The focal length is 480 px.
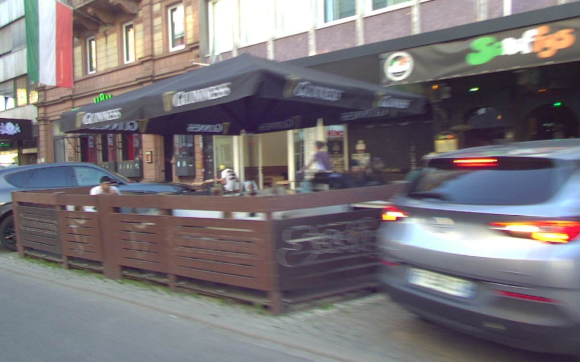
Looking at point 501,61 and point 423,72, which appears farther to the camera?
point 423,72

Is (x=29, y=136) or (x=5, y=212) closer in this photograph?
(x=5, y=212)

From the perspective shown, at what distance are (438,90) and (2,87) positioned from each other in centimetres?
2514

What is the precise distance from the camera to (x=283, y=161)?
60.7 feet

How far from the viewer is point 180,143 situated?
1618 cm

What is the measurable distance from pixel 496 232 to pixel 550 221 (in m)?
0.31

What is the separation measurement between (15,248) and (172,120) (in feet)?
13.0

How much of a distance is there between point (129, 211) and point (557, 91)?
28.0ft

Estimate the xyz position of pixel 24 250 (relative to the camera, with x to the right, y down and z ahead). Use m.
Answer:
(-4.75, 1.20, 8.33)

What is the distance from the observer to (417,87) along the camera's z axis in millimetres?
10618

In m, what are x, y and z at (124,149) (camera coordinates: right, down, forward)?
(-6.75, -1.27, 19.08)

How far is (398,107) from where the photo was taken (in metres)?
7.18

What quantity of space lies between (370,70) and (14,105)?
73.4 ft

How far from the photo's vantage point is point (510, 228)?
3032 millimetres

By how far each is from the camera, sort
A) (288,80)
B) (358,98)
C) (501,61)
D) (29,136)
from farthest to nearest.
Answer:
(29,136) → (501,61) → (358,98) → (288,80)

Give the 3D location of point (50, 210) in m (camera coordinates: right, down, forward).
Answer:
(-4.46, 0.53, 8.69)

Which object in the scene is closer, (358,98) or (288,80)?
(288,80)

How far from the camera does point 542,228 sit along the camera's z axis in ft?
9.72

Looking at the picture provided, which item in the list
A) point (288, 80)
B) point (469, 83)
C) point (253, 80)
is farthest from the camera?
point (469, 83)

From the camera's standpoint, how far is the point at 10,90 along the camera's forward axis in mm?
25557

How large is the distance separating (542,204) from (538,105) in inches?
316

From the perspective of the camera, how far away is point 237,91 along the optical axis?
465 cm

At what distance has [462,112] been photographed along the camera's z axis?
1068 centimetres
